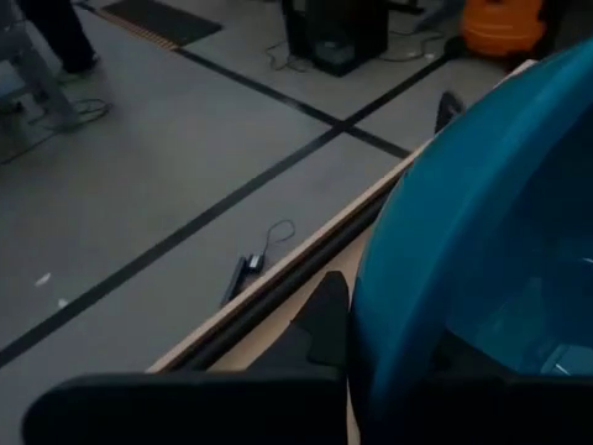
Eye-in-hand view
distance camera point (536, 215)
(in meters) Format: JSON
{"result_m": 0.124}
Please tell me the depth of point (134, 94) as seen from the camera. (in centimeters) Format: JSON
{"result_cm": 258.6}
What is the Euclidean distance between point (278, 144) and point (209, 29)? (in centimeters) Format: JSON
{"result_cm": 166.0}
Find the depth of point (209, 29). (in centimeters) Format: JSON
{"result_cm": 313.4}
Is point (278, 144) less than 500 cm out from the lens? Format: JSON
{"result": true}
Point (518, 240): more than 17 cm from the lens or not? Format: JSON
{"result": false}
